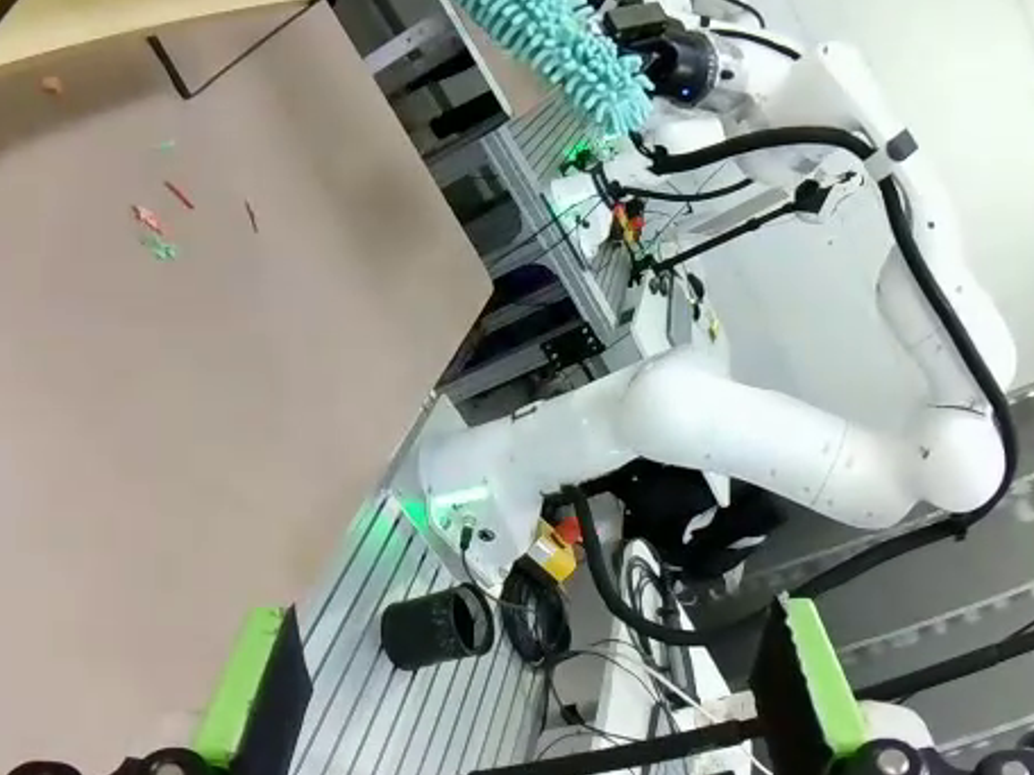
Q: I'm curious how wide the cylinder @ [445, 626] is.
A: 75 millimeters.
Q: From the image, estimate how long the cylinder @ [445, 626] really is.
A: 124 millimeters.
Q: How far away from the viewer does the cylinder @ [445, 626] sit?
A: 864 millimeters.
